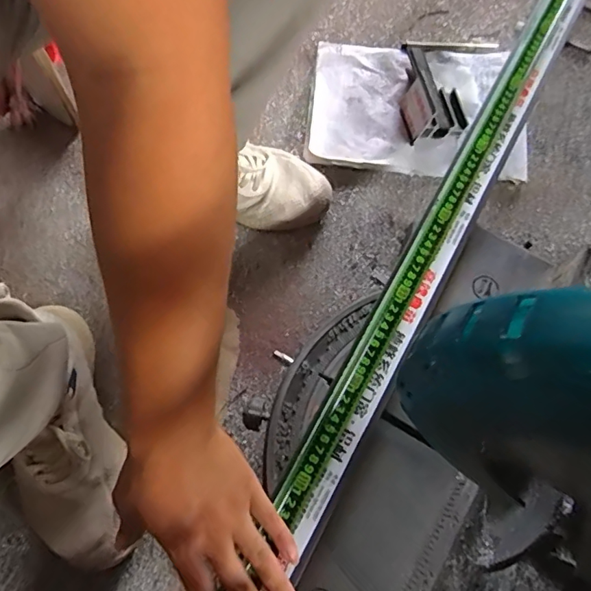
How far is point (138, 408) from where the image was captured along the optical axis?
0.989 feet

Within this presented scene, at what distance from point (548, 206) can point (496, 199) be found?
2.91 inches

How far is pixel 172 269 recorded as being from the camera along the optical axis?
267mm

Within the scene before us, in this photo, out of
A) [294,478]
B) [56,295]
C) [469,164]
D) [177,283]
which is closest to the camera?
[177,283]

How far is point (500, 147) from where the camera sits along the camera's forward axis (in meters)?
0.54

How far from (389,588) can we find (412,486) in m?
0.09

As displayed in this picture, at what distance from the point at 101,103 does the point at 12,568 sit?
49.0 centimetres

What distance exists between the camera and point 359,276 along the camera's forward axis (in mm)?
603

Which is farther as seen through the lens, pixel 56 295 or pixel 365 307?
pixel 56 295

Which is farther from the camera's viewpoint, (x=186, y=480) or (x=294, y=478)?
(x=294, y=478)

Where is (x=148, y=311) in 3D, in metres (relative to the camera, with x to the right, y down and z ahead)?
(-0.083, 0.009, 0.274)

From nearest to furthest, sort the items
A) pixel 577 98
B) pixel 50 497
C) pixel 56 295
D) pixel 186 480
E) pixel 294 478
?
pixel 186 480 → pixel 294 478 → pixel 50 497 → pixel 56 295 → pixel 577 98

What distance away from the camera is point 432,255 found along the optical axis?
49.2 centimetres

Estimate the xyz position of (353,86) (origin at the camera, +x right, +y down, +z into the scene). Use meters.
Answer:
(0.082, -0.298, 0.690)

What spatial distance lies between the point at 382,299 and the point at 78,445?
324 millimetres

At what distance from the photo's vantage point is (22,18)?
0.34 meters

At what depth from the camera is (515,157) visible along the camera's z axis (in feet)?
2.07

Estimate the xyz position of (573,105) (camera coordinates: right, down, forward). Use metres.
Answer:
(0.392, -0.268, 0.683)

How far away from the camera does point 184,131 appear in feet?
0.77

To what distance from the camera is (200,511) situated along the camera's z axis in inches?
13.98

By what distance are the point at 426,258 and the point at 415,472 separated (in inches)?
8.06

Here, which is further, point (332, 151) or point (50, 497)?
point (332, 151)

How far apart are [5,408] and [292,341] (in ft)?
0.99
